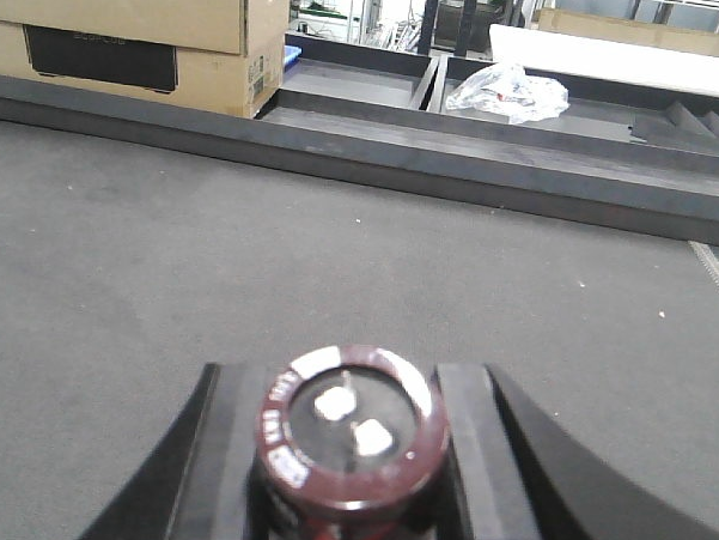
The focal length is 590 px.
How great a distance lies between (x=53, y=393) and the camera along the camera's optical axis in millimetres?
520

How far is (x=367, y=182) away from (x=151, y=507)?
849 mm

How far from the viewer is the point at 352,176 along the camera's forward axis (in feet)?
2.98

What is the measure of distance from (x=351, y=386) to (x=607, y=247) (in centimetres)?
81.9

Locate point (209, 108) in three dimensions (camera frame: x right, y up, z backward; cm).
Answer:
(-23.8, 25.8, -93.3)

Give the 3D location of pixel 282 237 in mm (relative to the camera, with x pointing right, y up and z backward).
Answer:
(-100, 42, -768)

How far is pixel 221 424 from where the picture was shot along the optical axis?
93mm

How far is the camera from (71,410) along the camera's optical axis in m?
0.51

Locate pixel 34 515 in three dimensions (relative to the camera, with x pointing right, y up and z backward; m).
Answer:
(-0.232, -0.175, -0.429)

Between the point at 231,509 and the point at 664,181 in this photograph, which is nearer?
the point at 231,509

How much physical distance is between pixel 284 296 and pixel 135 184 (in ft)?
1.07

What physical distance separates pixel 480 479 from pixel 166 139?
939mm

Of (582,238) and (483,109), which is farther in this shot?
(483,109)

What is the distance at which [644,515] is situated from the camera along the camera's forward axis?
72 millimetres

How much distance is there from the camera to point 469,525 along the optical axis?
0.08 meters

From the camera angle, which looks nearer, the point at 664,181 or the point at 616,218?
the point at 616,218

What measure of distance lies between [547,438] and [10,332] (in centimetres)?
60.8

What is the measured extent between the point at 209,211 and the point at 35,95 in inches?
15.35

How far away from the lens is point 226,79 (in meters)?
0.90

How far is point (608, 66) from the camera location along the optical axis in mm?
1908

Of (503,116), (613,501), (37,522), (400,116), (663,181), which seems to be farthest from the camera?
(503,116)

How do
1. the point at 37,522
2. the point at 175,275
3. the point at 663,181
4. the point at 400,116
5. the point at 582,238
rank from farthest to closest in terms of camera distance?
1. the point at 400,116
2. the point at 663,181
3. the point at 582,238
4. the point at 175,275
5. the point at 37,522

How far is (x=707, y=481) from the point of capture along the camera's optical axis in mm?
523
